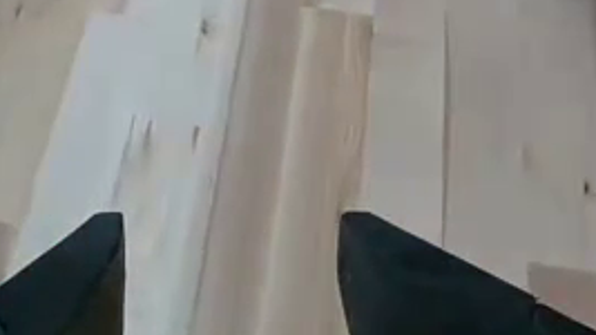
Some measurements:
- Is the camera more than 0.6 m away from pixel [101, 63]?
- Nope.
- Judging from the image, how far is pixel [548, 92] from pixel [43, 190]?
- 0.297 m.
- Camera distance of pixel [449, 324]?
- 0.078 m.
